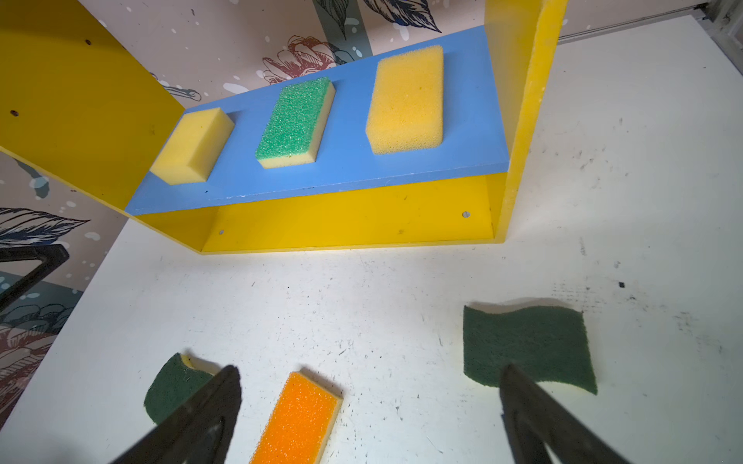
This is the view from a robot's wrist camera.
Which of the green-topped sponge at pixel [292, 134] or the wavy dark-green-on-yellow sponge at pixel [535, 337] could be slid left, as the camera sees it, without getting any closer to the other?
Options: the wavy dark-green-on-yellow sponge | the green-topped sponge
the green-topped sponge
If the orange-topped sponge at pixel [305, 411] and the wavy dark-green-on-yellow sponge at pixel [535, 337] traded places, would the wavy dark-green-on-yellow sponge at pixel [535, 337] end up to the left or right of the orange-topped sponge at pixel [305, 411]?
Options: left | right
left
